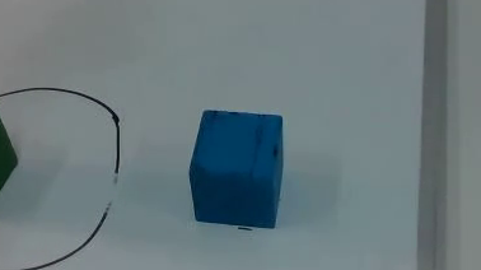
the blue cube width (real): 53 mm.
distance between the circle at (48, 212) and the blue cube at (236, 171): 131 mm.
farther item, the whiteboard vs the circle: The whiteboard.
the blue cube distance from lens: 435 mm.
